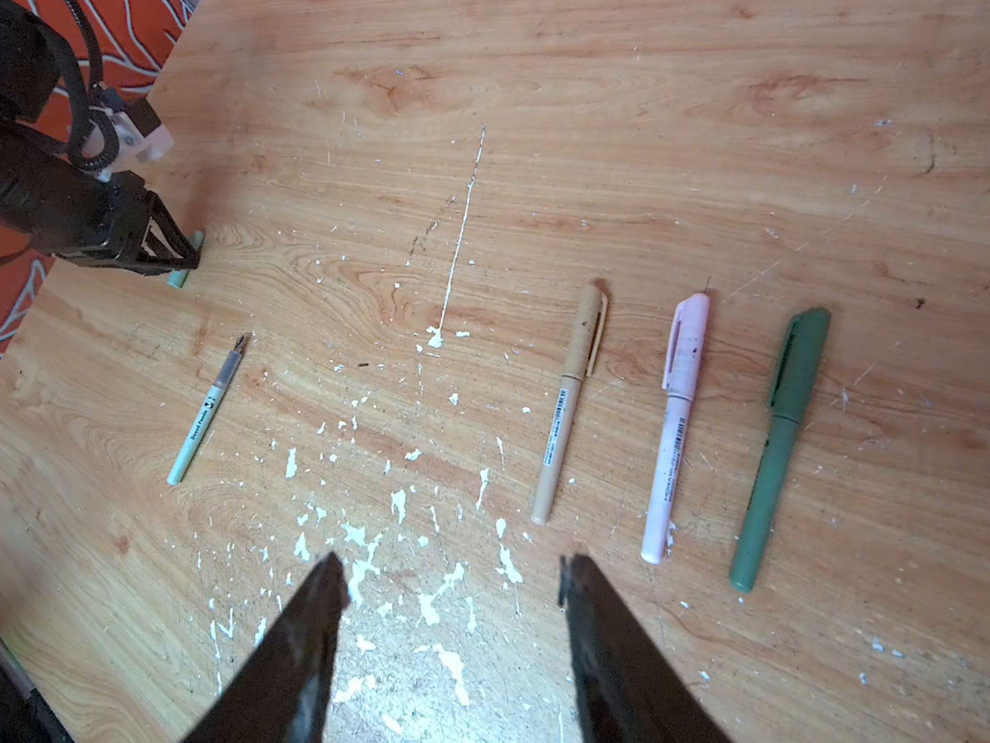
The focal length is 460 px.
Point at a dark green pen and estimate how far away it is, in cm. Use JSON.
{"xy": [806, 336], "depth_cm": 23.9}
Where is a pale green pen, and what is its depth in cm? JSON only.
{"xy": [236, 353], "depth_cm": 40.2}
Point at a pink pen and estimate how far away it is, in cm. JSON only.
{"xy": [691, 313], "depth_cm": 26.4}
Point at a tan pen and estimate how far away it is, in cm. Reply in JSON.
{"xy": [590, 322], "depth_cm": 28.9}
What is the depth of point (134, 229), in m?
0.39
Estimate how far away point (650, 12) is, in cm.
35.9
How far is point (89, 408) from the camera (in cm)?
46.5
